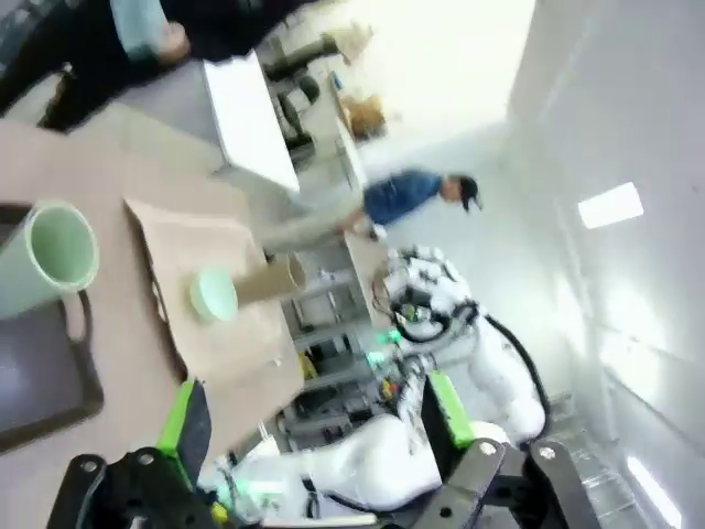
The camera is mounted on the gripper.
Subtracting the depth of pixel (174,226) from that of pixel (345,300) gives 3.518m.
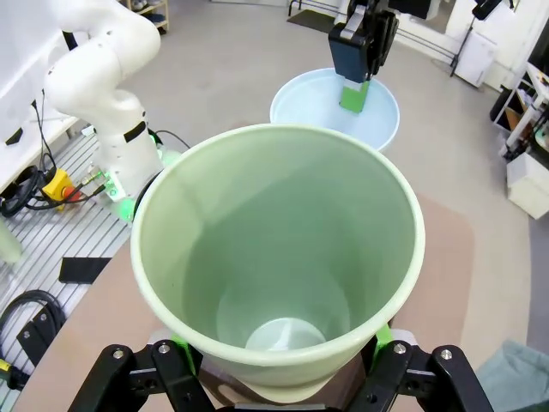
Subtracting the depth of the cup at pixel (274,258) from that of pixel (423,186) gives 1.671m.
